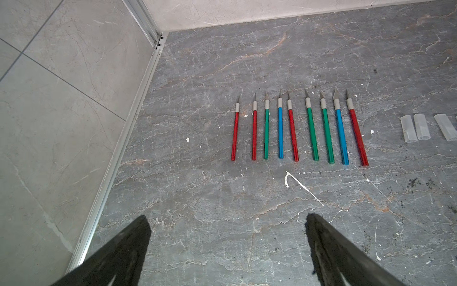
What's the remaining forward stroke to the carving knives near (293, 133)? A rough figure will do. 0.20 meters.
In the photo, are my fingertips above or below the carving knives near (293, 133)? Below.
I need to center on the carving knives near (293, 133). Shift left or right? Right.
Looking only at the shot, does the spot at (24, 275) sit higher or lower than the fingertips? Lower.
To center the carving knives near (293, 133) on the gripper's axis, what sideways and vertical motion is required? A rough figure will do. Right 0.12 meters; down 0.04 meters.
